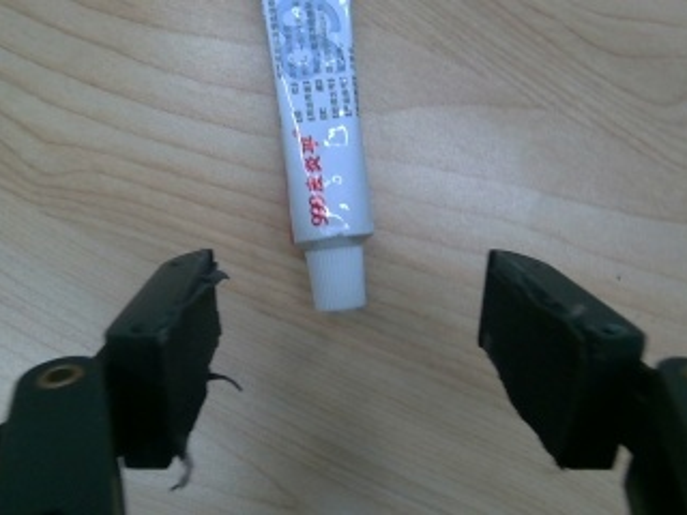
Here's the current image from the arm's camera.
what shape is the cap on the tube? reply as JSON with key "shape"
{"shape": "cylindrical"}
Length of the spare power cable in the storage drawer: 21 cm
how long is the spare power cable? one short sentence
The spare power cable is 21 cm long.
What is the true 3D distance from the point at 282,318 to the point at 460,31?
Straight line: 94 mm.
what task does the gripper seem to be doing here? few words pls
Reaching to grasp a small tube
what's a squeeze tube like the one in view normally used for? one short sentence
It's normally used to hold and dispense a cream, ointment or paste.
